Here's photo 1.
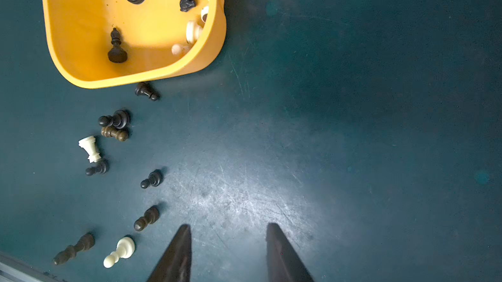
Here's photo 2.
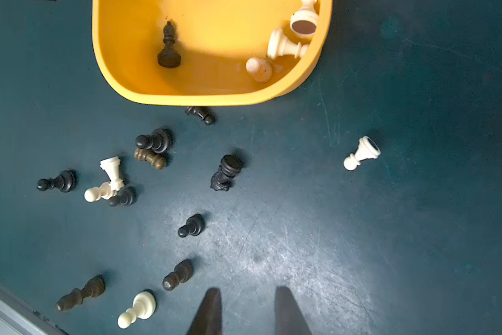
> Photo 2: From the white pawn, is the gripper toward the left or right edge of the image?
right
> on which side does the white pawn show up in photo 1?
left
